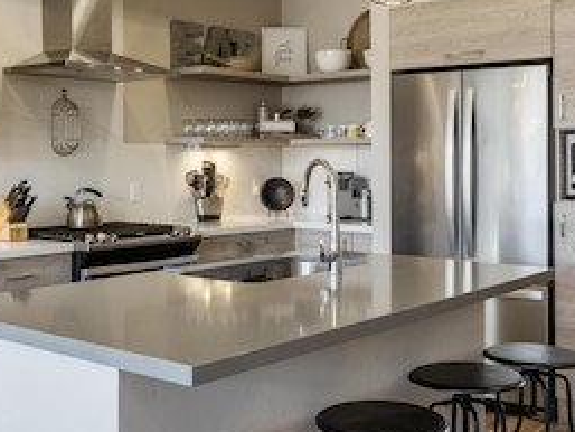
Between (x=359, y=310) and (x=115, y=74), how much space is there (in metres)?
2.98

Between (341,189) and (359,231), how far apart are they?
631 millimetres

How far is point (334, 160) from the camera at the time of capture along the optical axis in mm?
6019

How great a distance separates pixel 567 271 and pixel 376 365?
1.79 m

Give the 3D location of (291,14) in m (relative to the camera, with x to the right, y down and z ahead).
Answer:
(0.03, -1.54, 6.28)

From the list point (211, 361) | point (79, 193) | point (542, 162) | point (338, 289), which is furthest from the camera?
point (79, 193)

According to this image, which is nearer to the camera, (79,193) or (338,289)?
(338,289)

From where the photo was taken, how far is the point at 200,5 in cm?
569

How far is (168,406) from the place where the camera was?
2.13 meters

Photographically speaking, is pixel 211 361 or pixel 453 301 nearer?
pixel 211 361

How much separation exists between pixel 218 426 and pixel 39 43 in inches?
124

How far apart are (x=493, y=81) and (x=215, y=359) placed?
2.99m

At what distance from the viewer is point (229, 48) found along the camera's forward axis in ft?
19.3

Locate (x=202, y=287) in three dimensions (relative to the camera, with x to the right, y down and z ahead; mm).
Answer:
(-277, 228, 2764)

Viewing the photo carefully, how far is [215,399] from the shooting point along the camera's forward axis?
7.43 feet

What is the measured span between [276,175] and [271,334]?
14.0ft

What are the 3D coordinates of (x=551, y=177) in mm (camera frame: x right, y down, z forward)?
(1328, -197, 4206)

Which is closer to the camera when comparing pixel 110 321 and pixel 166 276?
pixel 110 321

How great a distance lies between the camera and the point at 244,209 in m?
6.10

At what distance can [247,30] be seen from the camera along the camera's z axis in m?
6.04

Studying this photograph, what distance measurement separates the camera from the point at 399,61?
473 centimetres

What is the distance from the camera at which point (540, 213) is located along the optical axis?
13.9 ft

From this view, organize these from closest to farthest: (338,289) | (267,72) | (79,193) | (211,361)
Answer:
1. (211,361)
2. (338,289)
3. (79,193)
4. (267,72)
